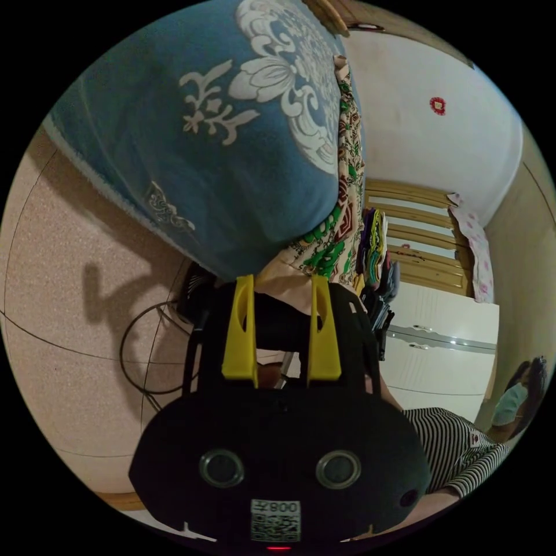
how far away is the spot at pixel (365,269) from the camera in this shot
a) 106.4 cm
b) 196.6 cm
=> a) 106.4 cm
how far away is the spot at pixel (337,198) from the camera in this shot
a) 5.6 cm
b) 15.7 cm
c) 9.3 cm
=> b) 15.7 cm
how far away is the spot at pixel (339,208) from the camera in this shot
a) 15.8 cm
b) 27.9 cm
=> a) 15.8 cm
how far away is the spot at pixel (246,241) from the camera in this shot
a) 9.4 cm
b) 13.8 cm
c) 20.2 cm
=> c) 20.2 cm
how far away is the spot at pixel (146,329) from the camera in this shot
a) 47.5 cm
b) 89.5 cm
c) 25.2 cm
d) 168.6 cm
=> a) 47.5 cm
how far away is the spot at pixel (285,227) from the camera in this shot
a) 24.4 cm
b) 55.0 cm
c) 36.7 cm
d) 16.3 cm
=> d) 16.3 cm
